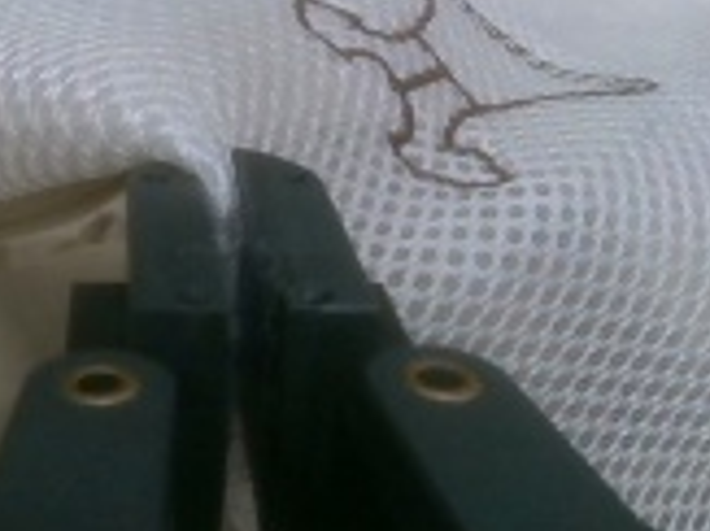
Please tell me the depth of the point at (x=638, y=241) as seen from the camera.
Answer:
16.4 centimeters
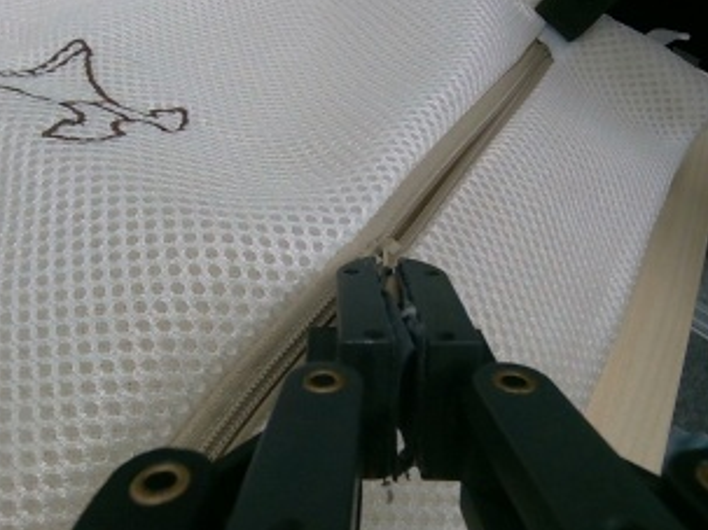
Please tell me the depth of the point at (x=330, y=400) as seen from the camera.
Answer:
6.7 centimeters
